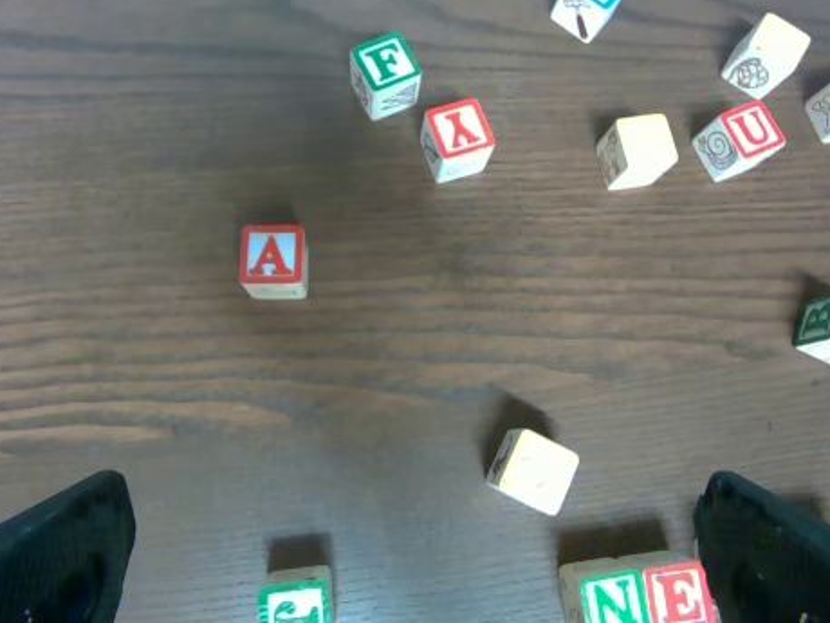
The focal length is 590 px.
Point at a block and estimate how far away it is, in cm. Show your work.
Location: (769, 53)
Edge pixels: (741, 41), (791, 73)
Span in the image = sqrt((791 - 741)^2 + (73 - 41)^2) = 59 px
Real span: about 3.5 cm
Distance = focal length * real span / span in the image = 590 * 3.5 / 59 = 35.0 cm
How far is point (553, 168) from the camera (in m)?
0.343
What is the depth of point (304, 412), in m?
0.299
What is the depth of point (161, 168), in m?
0.323
